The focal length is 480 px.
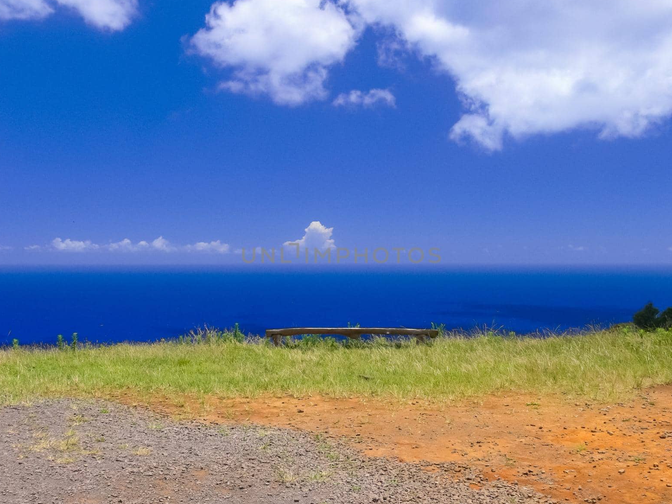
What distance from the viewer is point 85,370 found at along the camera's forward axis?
10.2 metres

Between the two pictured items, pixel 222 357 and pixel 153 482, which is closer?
pixel 153 482

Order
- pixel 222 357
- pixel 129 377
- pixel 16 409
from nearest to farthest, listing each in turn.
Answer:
pixel 16 409 < pixel 129 377 < pixel 222 357

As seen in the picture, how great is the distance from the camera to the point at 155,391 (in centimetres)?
845

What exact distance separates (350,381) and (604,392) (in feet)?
13.7

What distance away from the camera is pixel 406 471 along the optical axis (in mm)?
4921

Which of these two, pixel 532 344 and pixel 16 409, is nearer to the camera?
pixel 16 409

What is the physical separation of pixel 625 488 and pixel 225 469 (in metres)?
3.89

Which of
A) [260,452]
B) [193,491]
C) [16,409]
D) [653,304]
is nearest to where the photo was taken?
[193,491]

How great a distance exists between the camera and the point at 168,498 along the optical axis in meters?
4.37

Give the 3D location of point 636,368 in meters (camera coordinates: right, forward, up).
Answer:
(5.60, 8.92, -2.18)

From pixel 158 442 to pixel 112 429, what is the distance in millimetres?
901

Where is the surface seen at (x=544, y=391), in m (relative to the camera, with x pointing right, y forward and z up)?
(3.46, 7.96, -2.33)

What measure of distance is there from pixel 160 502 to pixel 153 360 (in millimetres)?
7713

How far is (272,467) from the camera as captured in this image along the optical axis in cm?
496

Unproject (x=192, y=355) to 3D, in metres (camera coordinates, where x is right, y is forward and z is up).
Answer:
(-3.61, 12.13, -2.62)

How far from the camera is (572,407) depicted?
706 cm

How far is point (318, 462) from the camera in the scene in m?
5.12

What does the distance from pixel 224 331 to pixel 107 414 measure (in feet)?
26.8

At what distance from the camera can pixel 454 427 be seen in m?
6.33

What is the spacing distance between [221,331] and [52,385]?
23.2ft

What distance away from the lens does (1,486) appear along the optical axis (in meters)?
4.58

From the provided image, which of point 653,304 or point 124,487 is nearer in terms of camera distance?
point 124,487
